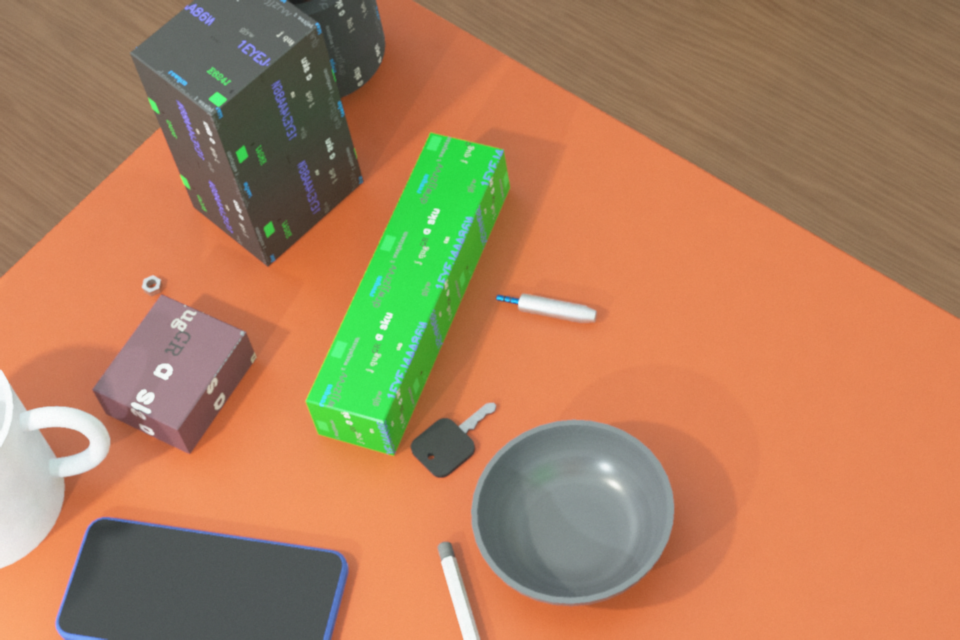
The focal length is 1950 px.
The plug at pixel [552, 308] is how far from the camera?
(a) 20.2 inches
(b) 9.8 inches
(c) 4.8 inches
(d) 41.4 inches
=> (d)
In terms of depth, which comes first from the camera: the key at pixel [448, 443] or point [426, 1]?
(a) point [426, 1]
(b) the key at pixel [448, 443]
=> (b)
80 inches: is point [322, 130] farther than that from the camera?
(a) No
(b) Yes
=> (a)
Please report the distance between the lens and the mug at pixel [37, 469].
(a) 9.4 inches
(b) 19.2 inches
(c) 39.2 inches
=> (c)
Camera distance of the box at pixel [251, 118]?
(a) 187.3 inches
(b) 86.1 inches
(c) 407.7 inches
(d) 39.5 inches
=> (d)
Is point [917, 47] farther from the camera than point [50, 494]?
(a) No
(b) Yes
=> (b)
